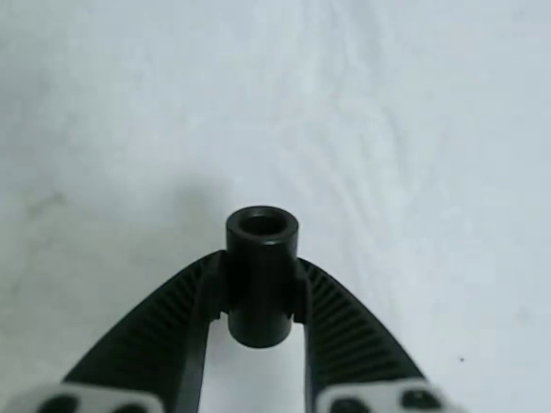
<question>Tell me the distance from the viewpoint to pixel x=94, y=295. [millimetres]</question>
<answer>157</answer>
<question>How far is it from pixel x=514, y=43 over to pixel x=395, y=21, in millimetres?</question>
<answer>42</answer>
<question>What's the length of the vector from pixel x=326, y=381 to pixel x=179, y=125, in millimetres?</question>
<answer>106</answer>
<question>Is it pixel x=7, y=54 or pixel x=326, y=381 that's closer to the camera?</question>
<answer>pixel x=326, y=381</answer>
